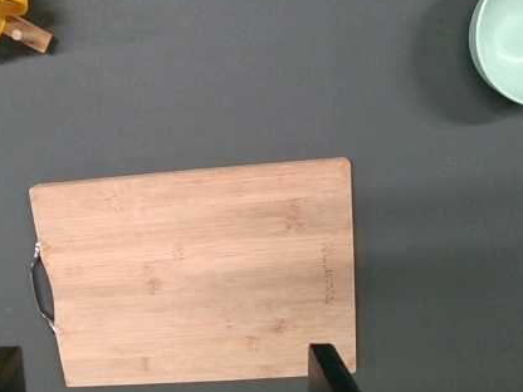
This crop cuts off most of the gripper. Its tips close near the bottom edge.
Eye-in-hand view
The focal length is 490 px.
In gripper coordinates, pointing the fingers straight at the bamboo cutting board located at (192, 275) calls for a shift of 0.1 inches to the right and 2.3 inches down.
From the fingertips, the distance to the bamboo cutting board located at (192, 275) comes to 14.1 inches.
